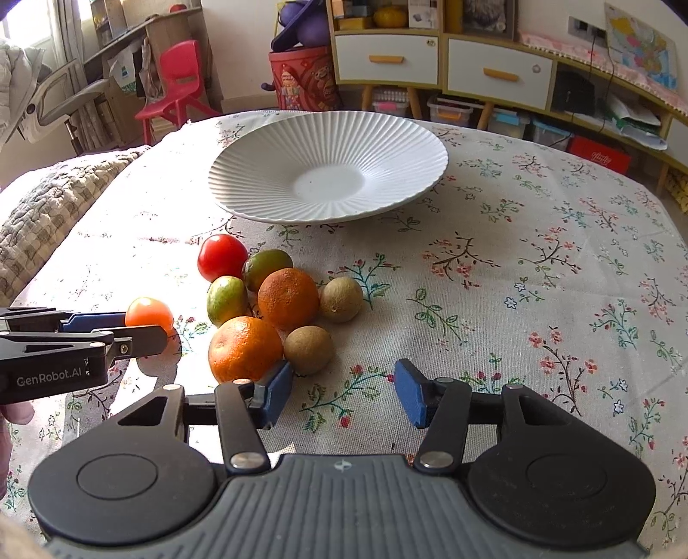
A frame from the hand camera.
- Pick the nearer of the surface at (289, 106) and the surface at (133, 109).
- The surface at (289, 106).
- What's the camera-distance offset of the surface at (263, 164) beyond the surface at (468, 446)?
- 14.9 cm.
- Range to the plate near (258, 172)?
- 27.4 cm.
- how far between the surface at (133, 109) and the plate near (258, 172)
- 192.9 cm.
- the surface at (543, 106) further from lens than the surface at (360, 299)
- Yep.
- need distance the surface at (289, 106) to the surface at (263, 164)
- 102.5 cm.
